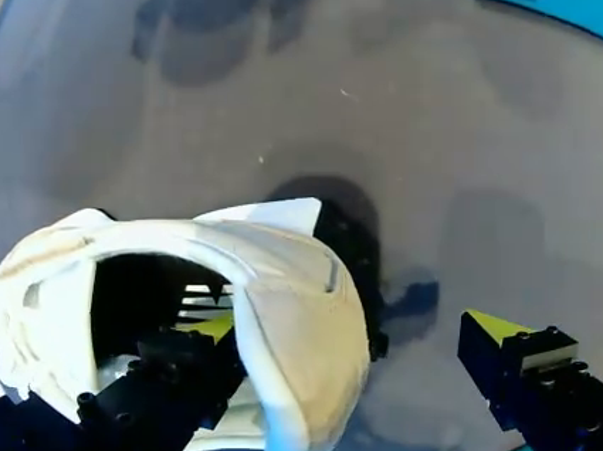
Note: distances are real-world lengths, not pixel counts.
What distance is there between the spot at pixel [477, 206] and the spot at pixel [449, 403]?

Roughly 14.4 cm in a straight line.

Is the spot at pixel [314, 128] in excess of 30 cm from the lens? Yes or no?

No

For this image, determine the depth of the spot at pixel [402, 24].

I'd estimate 15.3 cm.

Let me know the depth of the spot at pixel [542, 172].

I'd say 15.3 cm.

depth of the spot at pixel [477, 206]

15.9 cm or so.

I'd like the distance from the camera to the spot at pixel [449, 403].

Maybe 17.0 cm.

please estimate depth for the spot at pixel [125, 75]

Approximately 16.6 cm.

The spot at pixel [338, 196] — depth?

Roughly 16.3 cm from the viewpoint.

